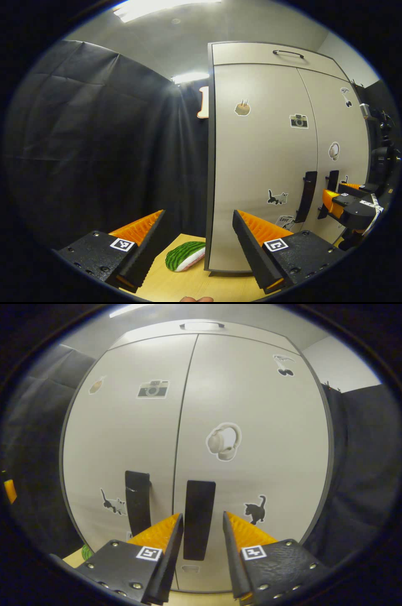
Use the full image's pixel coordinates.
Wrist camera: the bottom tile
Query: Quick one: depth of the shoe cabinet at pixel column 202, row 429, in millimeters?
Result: Roughly 165 millimeters from the viewpoint.
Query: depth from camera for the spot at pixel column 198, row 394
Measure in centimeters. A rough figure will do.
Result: The spot at pixel column 198, row 394 sits about 17 centimeters away.
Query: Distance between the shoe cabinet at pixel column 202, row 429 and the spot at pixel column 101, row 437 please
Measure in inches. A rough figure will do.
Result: The distance is about 6 inches.
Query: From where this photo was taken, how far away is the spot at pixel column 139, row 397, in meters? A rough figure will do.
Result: Approximately 0.17 meters.
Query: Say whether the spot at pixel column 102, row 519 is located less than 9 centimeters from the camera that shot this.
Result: No.
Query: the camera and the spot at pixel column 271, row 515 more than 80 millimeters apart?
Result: Yes.
